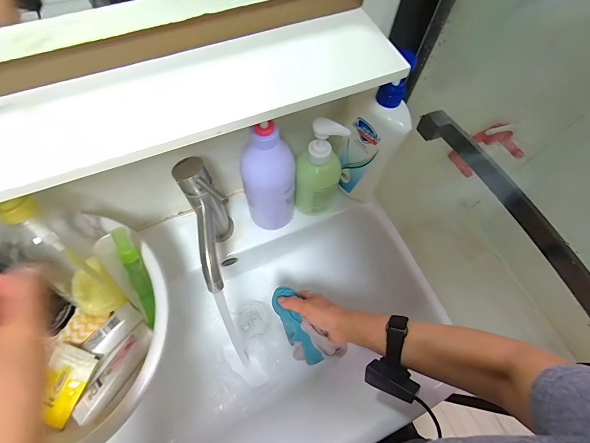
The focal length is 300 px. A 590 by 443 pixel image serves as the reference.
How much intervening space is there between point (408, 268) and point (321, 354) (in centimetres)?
21.6

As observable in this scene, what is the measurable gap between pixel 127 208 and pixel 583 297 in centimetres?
64.6

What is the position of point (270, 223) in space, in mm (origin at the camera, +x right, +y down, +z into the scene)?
(-44, 3, 546)

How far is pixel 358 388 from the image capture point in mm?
527

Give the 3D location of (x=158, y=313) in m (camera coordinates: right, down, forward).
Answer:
(-0.172, 0.115, 0.384)

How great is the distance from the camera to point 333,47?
347 mm

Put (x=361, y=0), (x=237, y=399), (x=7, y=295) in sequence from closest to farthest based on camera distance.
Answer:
1. (x=7, y=295)
2. (x=361, y=0)
3. (x=237, y=399)

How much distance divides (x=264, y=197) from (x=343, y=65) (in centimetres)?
20.9

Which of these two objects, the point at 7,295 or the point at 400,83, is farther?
the point at 400,83

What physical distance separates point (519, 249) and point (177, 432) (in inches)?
24.86

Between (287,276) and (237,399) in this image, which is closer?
(237,399)

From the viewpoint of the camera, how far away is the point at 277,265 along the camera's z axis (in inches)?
25.74

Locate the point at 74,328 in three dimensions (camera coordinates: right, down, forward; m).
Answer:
(-0.328, 0.159, 0.453)

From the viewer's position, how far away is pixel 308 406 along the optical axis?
55.1cm

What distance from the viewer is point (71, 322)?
0.45m

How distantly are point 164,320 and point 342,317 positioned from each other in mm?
246

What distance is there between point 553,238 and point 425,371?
0.23 metres

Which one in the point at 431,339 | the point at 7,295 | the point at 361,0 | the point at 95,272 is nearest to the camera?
the point at 7,295

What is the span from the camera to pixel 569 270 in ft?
1.22

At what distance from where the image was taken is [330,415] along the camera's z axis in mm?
520

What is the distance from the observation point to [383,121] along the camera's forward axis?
1.405ft

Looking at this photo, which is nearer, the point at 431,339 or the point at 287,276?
the point at 431,339

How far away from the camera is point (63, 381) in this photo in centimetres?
41.7
